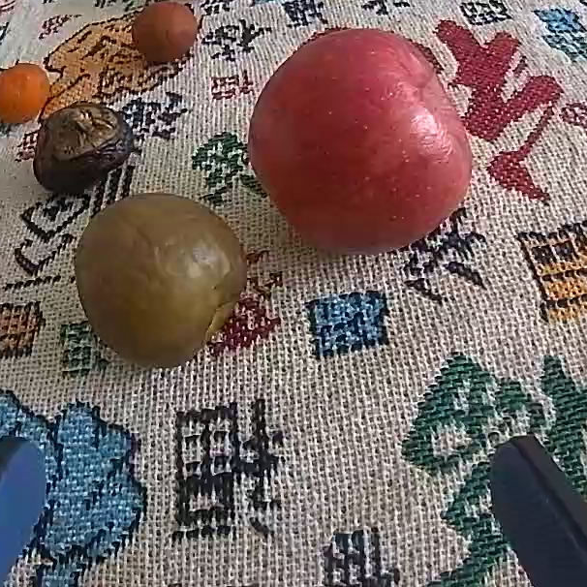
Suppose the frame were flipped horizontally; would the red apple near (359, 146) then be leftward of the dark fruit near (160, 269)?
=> yes
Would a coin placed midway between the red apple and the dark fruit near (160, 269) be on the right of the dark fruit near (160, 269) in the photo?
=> yes
